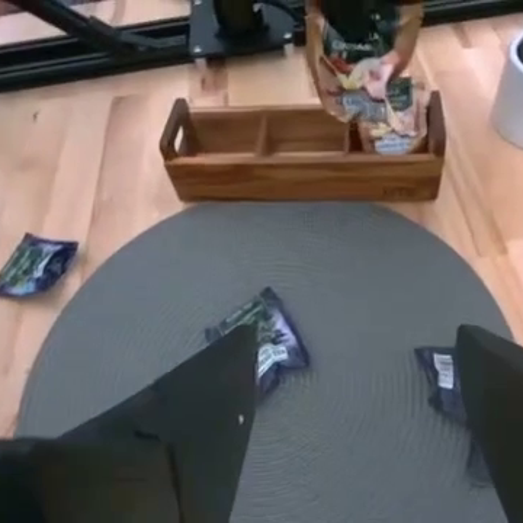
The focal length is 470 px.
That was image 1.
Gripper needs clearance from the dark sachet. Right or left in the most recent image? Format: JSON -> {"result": "right"}
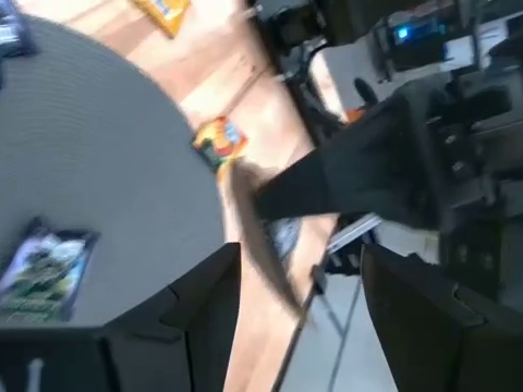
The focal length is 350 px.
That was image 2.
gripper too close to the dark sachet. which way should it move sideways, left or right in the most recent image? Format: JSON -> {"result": "right"}
